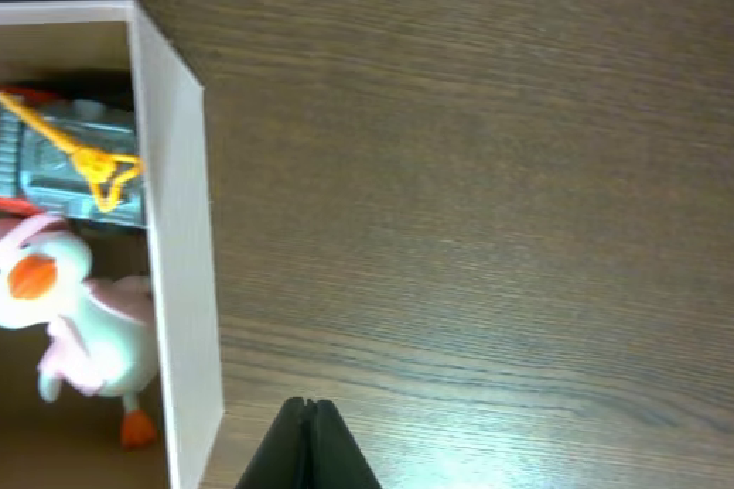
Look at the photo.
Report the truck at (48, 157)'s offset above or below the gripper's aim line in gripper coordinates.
3 cm up
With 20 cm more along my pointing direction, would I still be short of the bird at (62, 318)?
no
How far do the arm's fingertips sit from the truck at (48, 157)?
16 cm
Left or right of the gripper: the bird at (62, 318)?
left
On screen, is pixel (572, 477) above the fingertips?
no
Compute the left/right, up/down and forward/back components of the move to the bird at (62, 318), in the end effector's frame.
12 cm left, 4 cm down, 11 cm forward
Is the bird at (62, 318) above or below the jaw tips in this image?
above
